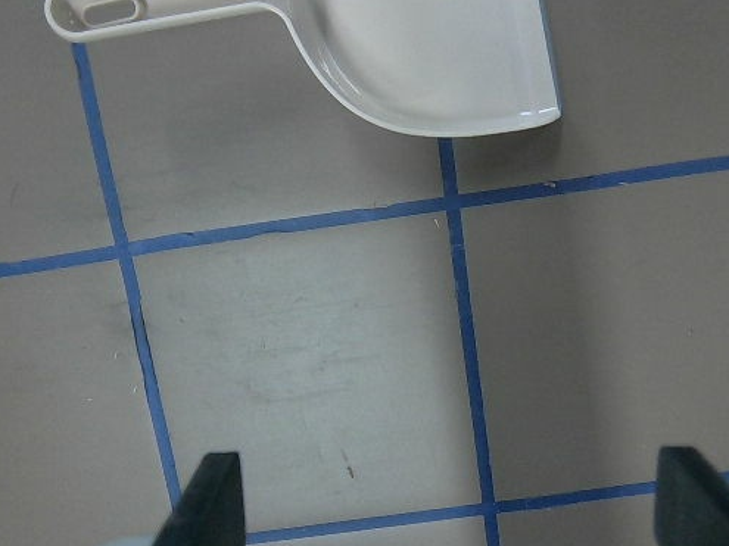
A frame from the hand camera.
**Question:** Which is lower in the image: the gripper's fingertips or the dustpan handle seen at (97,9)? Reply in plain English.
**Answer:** In the image, the gripper's fingertips appear lower than the dustpan handle seen at (97,9).

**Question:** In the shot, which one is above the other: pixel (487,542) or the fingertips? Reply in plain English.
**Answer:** The fingertips appear above pixel (487,542) in the shot.

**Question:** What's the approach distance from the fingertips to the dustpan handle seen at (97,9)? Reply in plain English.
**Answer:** Roughly 25.5 cm.

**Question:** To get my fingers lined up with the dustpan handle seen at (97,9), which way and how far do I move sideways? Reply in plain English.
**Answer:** Maybe 18.6 cm to the left.

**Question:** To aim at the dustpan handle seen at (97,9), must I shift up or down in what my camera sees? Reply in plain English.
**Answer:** I'd say up.

